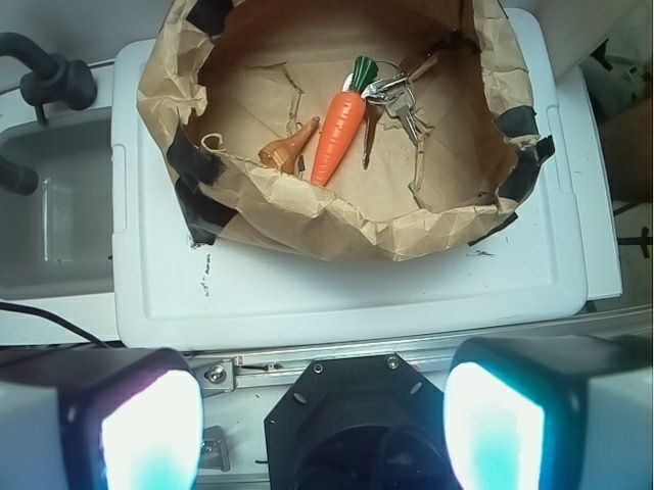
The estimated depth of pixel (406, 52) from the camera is 0.30 m.
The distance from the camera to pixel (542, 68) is 0.30 m.
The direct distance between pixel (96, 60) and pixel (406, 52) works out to 0.32 m.
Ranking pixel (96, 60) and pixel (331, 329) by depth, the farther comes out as pixel (96, 60).
